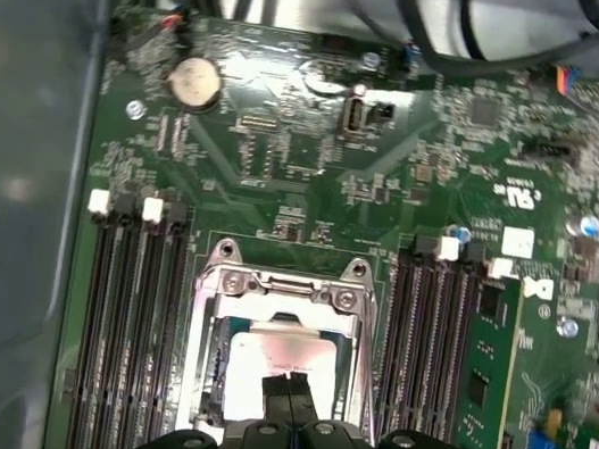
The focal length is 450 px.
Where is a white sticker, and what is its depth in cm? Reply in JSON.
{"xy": [518, 240], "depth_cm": 19.1}
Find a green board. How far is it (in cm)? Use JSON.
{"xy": [268, 172], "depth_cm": 18.9}
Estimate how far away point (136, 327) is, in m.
0.185
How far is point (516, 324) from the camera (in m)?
0.158
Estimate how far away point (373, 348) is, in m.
0.187
